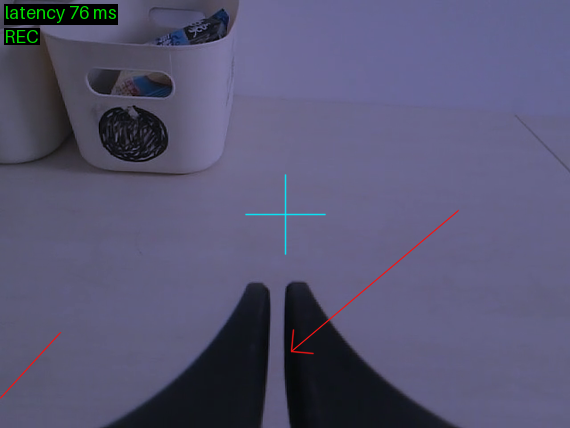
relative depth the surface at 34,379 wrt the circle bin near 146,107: -5.7 inches
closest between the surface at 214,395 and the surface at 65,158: the surface at 214,395
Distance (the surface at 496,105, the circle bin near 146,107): 20.4 inches
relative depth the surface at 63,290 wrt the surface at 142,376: 2.1 inches
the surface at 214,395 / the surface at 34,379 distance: 10.9 inches
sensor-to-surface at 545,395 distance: 11.6 inches
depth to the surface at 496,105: 26.4 inches
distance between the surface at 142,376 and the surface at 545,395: 10.5 inches
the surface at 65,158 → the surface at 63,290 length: 8.1 inches
